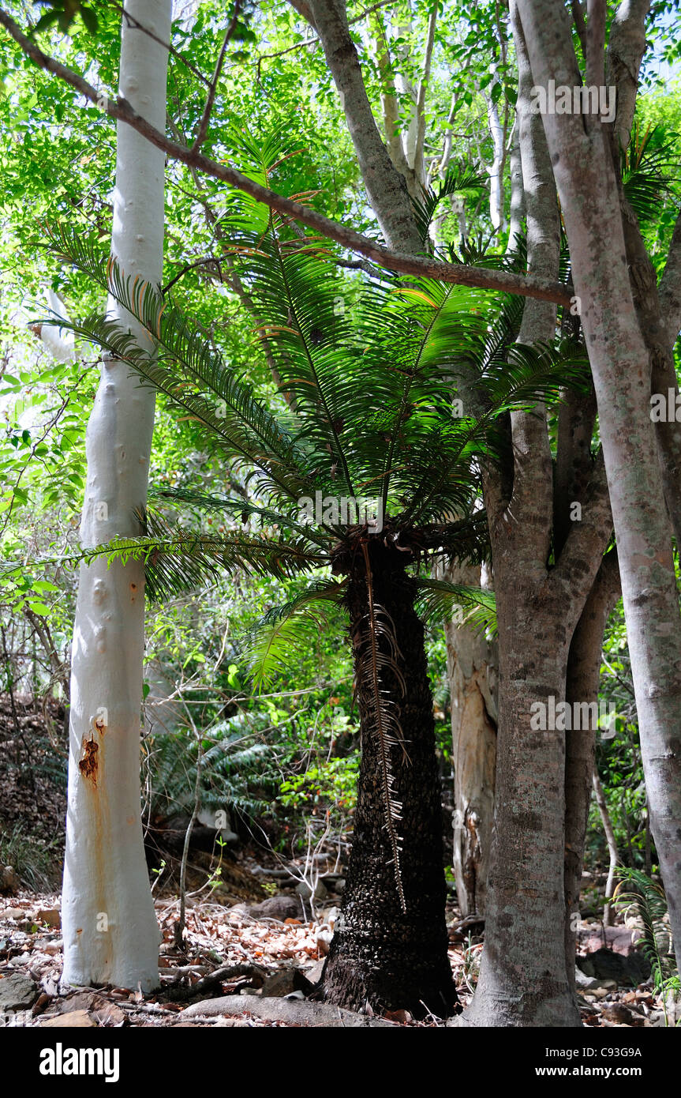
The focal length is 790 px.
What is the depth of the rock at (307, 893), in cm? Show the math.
Opposite edges: (294, 893), (327, 891)
True span ≈ 32.2 cm
Span in the image = √((327 − 294)² + (893 − 891)²) = 33 px
Depth = focal length × true span ÷ span in the image = 790 × 32.2 ÷ 33 = 770.8 cm
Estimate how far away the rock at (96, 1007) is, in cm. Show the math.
Opposite edges: (63, 1000), (126, 1021)
True span ≈ 28.2 cm
Span in the image = √((126 − 63)² + (1021 − 1000)²) = 66 px
Depth = focal length × true span ÷ span in the image = 790 × 28.2 ÷ 66 = 337.5 cm
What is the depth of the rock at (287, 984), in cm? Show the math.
Opposite edges: (261, 989), (314, 985)
True span ≈ 25.7 cm
Span in the image = √((314 − 261)² + (989 − 985)²) = 53 px
Depth = focal length × true span ÷ span in the image = 790 × 25.7 ÷ 53 = 383.1 cm
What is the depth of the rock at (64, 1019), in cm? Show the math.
Opposite edges: (40, 1022), (95, 1022)
True span ≈ 22.4 cm
Span in the image = 95 − 40 = 55 px
Depth = focal length × true span ÷ span in the image = 790 × 22.4 ÷ 55 = 321.7 cm
